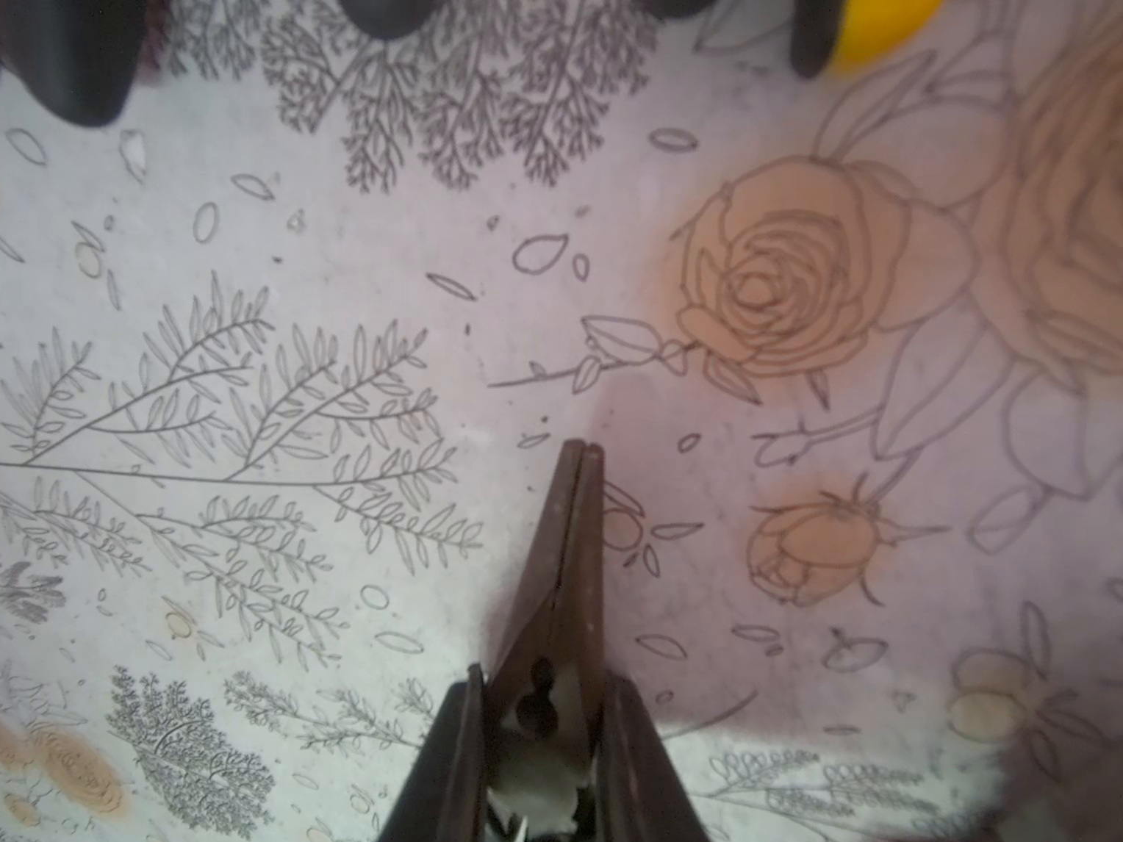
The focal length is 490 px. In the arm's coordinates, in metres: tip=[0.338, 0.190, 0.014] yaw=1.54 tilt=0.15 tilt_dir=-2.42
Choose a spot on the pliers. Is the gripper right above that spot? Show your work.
Pliers: at (544, 760)
Spot straight below the gripper: (539, 714)
Error right in the image ≈ 0.001 m
Error up in the image ≈ 0.000 m
Image right, in the arm's axes = (cos(yaw), sin(yaw)) = (cos(1.54), sin(1.54)) = (0.031, 1.000)
Image up, in the arm's axes = (-sin(yaw), cos(yaw)) = (-1.000, 0.031)
Move = error right * image right + error up * image up = 0.001 * (0.031, 1.000) + 0.000 * (-1.000, 0.031) = (0.000, 0.001) m
Target = tip + move = (0.338, 0.190) + (0.000, 0.001) = (0.338, 0.191) m
Distance to move = sqrt(0.000^2 + 0.001^2) = 0.001 m
Lined up (within 0.02 m)? 0.001 < 0.02, so yes
